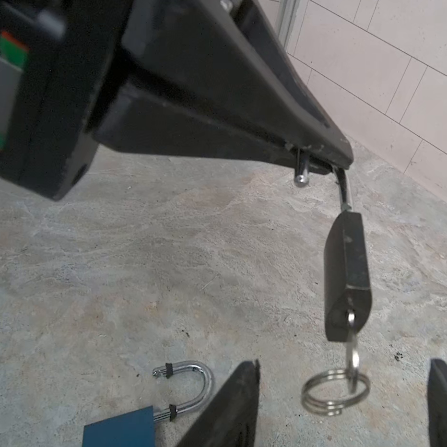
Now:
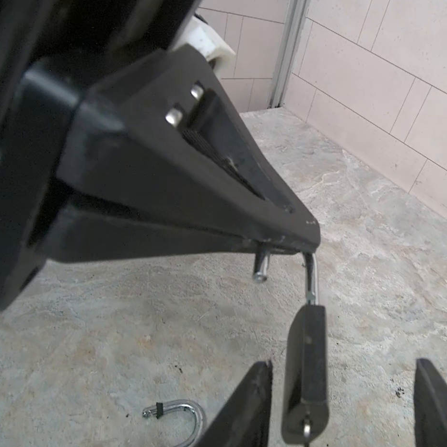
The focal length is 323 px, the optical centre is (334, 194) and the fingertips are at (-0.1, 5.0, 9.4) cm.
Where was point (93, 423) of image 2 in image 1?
[105, 382]
